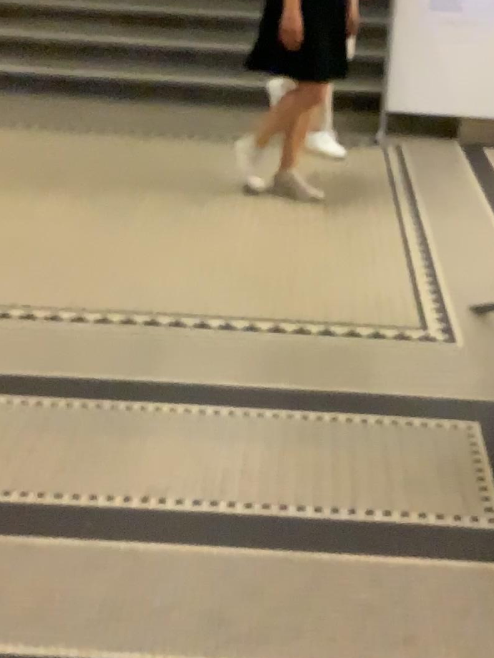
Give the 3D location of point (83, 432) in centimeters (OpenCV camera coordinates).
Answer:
(-42, 27, 267)

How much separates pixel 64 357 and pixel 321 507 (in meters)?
1.01

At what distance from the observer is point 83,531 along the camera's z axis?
7.55ft

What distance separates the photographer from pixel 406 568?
2.21 m

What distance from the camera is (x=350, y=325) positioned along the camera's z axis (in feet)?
10.8

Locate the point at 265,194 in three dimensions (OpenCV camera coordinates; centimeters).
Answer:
(8, -60, 446)

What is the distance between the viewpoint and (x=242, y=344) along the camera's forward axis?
3158mm

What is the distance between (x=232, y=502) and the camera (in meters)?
2.41

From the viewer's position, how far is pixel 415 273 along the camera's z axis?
3704 mm

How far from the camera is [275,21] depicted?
4.10 meters

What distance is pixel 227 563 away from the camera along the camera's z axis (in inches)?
87.2

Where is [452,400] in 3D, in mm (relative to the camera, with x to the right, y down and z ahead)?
(583, 200, 2865)

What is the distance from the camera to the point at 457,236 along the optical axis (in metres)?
4.07
